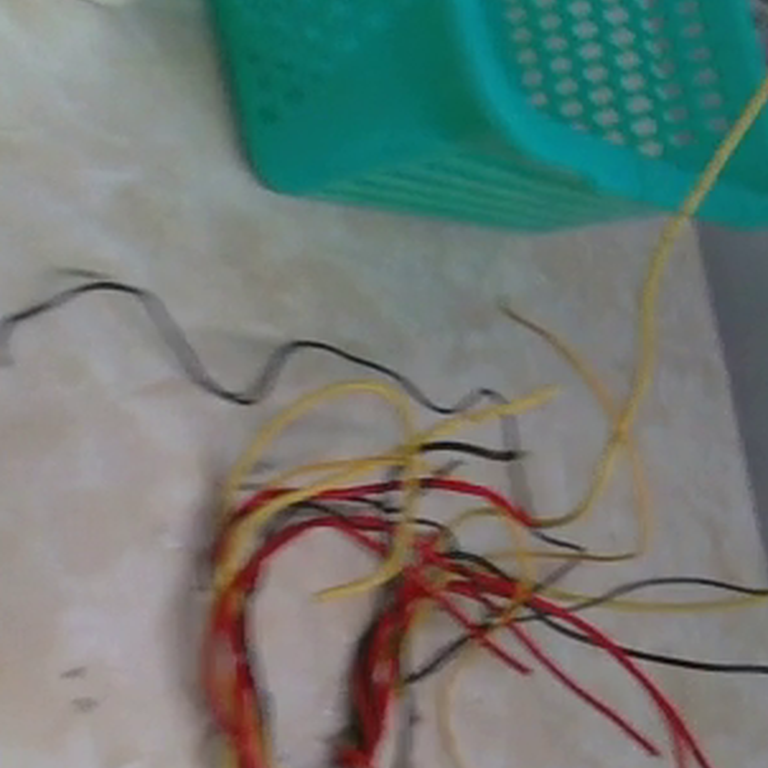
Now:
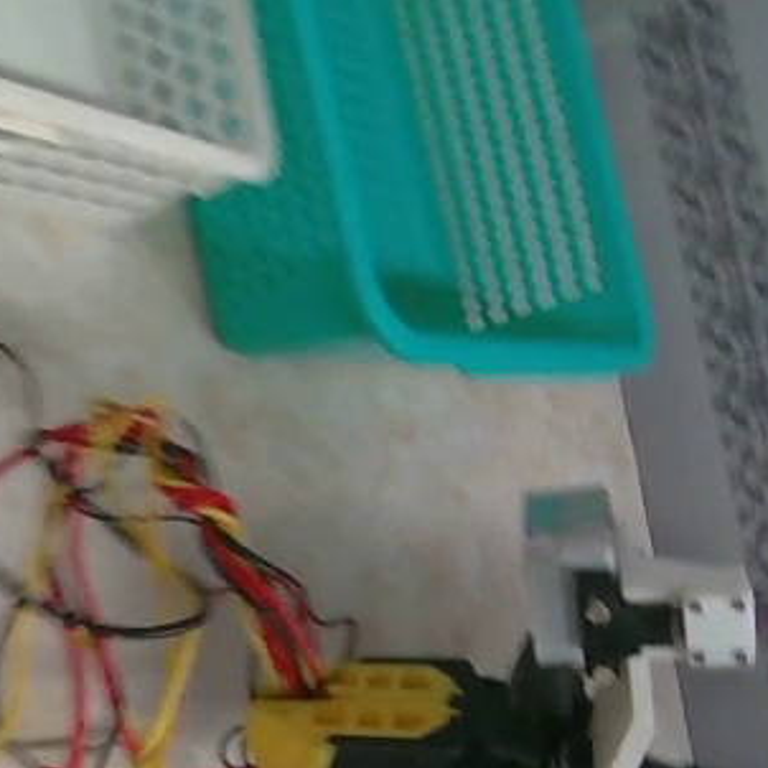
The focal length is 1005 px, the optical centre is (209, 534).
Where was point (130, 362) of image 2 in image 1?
[136, 186]
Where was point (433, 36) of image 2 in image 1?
out of view
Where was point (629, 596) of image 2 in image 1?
moved
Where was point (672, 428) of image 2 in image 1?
[762, 342]
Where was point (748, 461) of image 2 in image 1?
out of view
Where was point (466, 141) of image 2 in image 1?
out of view
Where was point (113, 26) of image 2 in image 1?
out of view
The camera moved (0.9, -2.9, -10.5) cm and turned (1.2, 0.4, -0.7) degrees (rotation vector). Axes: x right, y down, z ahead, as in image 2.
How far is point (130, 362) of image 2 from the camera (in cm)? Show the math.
Same point in image 1: (136, 186)
Lens distortion: small
Without the rotation = (136, 186) rotated by (-1.2, -0.4, 0.7) degrees = (134, 208)
Shift in y = 208 - 362 = -154 px
Pixels from centre = 208 - 534 = -326 px
Depth = (focal length × move down - pixels from centre × move ahead) / shift = (1005 × (-2.9) - (-326) × (-10.5)) / (-154) = (-2914.5 - 3423) / (-154) = -6337.5 / (-154) = 41.2 cm
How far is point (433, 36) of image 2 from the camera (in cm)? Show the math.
Same point in image 1: out of view, so can't triangulate
Depth ≈ 57.8 cm
